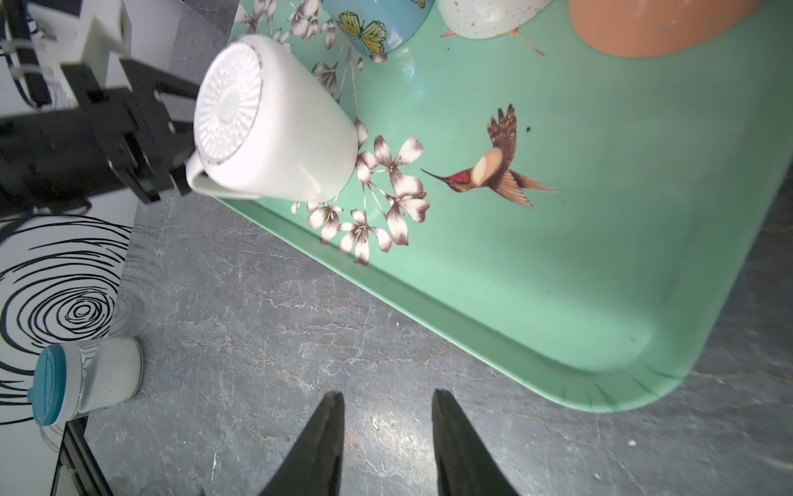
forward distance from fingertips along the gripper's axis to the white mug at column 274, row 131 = 110 millimeters
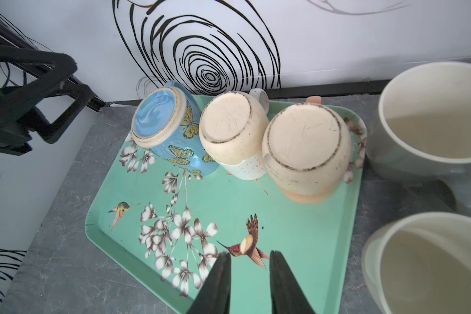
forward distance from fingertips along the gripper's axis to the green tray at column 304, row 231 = 101 millimeters
